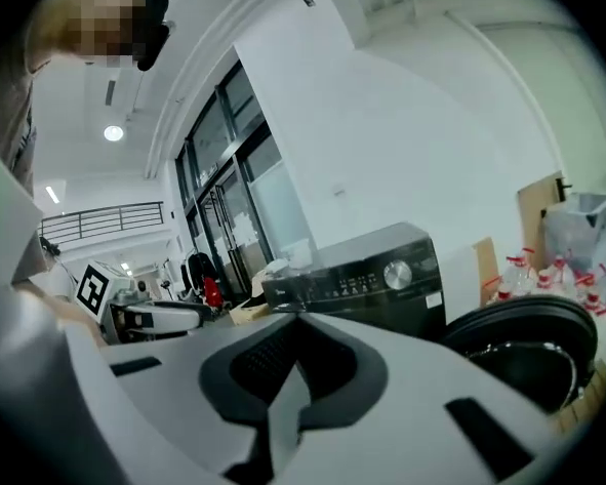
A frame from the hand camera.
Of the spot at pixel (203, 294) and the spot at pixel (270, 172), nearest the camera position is the spot at pixel (270, 172).
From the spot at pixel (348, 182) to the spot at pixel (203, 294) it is 3.16 m.
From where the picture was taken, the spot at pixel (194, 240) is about 3.49 m away.
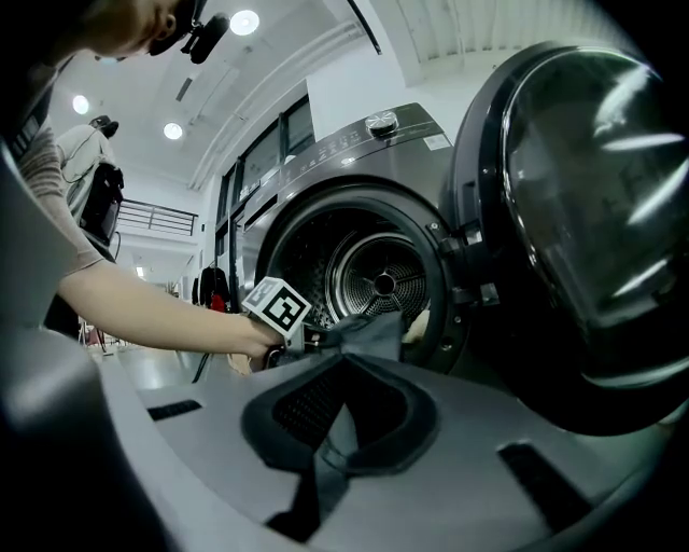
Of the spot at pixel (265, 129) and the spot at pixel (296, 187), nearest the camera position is the spot at pixel (296, 187).
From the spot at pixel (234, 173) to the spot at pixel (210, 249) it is 2.19 m.
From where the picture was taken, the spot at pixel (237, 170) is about 3.24 m away.
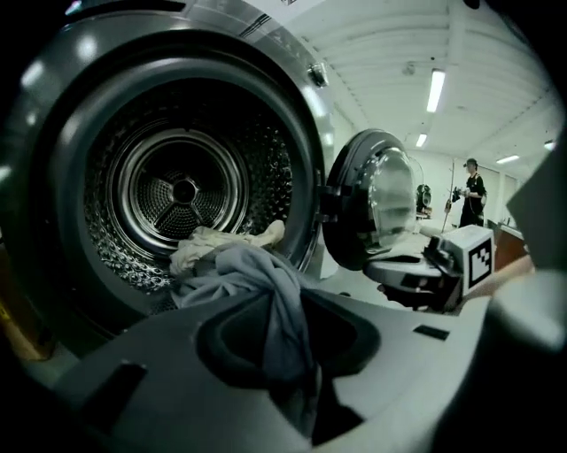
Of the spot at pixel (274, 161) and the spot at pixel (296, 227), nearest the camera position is the spot at pixel (296, 227).
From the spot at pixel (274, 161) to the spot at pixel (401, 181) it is 0.44 m.
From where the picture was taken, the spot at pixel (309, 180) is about 0.28 m away.
